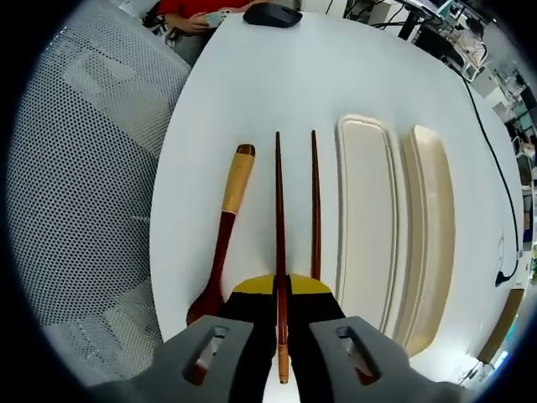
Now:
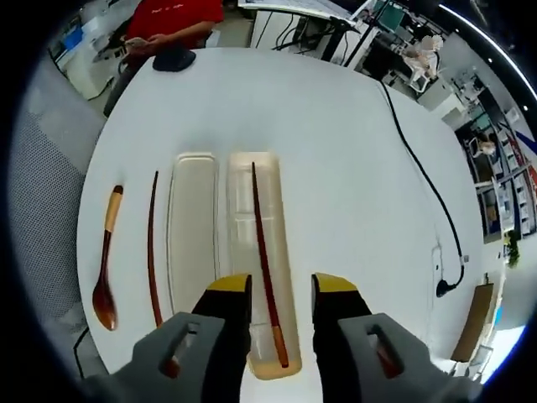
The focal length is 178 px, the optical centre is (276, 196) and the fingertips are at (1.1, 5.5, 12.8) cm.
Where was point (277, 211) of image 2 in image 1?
[440, 190]
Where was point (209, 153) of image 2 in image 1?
[376, 120]
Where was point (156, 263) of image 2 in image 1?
[324, 246]
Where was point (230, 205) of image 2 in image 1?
[410, 179]
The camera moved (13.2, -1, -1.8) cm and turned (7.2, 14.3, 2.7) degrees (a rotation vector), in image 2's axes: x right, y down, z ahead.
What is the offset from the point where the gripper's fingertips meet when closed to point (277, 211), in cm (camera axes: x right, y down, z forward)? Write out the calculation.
Same point in image 1: (440, 190)
Lens distortion: too large to triangulate
Depth by eye: about 18.1 cm
Right of the camera = (x - centre x) * depth / focal length = (277 - 276) * 18.1 / 178 = 0.1 cm
Down from the camera = (y - centre y) * depth / focal length = (211 - 196) * 18.1 / 178 = 1.5 cm
Offset = (right, down, depth) - fingertips = (0.1, 1.5, 18.1) - (1.1, 5.5, 12.8) = (-1.0, -4.0, 5.3) cm
Between the fingers? no
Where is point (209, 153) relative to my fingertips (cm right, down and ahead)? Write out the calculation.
Same point in image 1: (376, 120)
Lens distortion: too large to triangulate
Depth by eye: about 19.2 cm
Right of the camera: about -7.8 cm
Down from the camera: about -5.1 cm
Offset = (right, down, depth) - fingertips = (-7.8, -5.1, 19.2) - (1.1, 5.5, 12.8) = (-8.9, -10.6, 6.4) cm
Between the fingers? no
